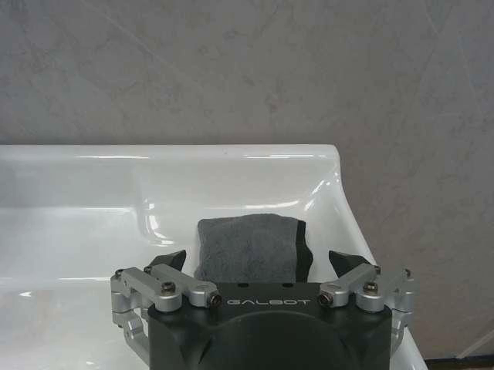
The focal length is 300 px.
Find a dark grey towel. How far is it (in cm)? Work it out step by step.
Location: (252, 248)
Edge pixels: (201, 248), (307, 248)
Size in the image = 307 − 201 = 106 px
Actual size ≈ 9.2 cm
Depth = focal length × actual size ÷ size in the image = 300 × 9.2 ÷ 106 = 26.0 cm
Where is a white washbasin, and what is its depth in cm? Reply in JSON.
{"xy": [88, 211], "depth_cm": 33.6}
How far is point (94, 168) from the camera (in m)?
0.312
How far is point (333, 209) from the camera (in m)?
0.305
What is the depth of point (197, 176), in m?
0.324
